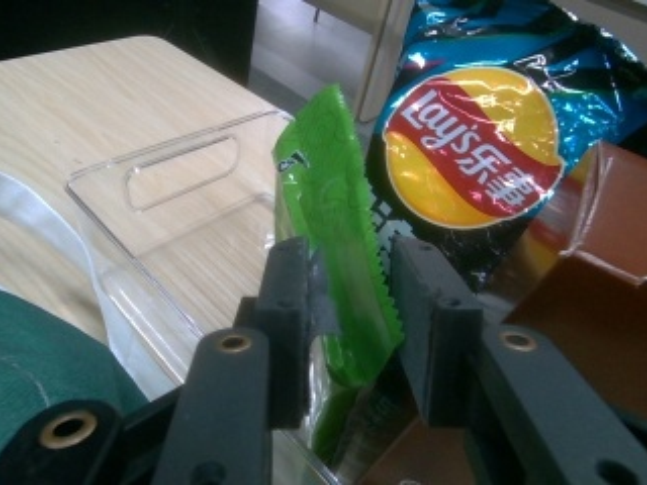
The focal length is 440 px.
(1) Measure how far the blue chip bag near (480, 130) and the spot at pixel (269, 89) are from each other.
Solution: Roughly 171.9 centimeters.
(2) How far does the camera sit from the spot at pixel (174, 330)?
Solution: 25.9 centimeters from the camera.
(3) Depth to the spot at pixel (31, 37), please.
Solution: It's about 102.9 centimeters away.
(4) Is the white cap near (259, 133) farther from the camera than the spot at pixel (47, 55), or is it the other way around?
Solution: No white cap in view, so I can't say.
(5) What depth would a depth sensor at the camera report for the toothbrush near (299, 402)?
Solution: I can't find the toothbrush in this picture.
